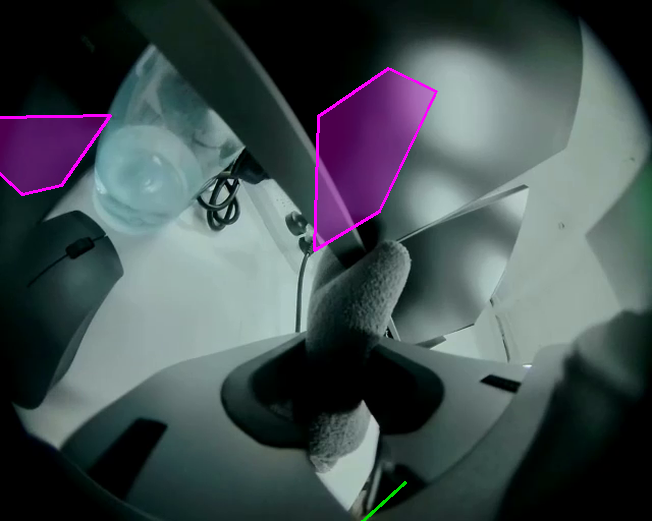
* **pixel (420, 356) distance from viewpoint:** 67 millimetres
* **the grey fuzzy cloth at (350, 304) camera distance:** 77 millimetres
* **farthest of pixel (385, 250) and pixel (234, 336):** pixel (234, 336)
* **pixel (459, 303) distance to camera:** 330 millimetres
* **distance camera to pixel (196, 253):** 120 millimetres
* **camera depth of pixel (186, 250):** 111 millimetres
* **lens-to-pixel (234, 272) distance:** 156 millimetres
